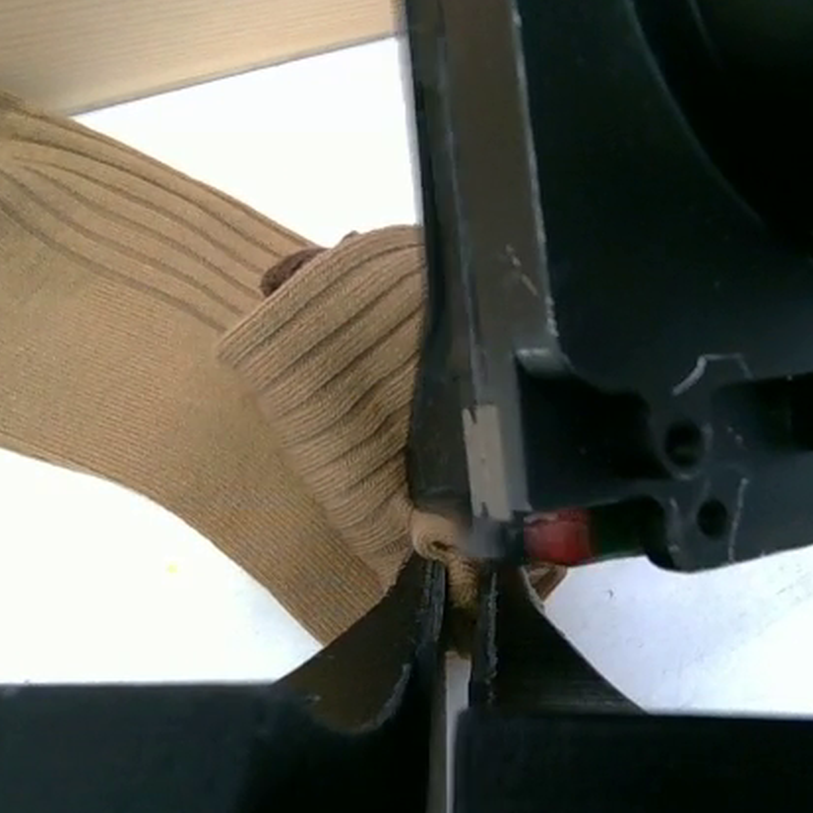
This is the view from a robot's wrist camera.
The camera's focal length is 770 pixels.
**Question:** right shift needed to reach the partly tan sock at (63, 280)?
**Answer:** no

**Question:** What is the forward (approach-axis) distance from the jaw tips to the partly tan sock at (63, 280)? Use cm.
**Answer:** about 6.1 cm

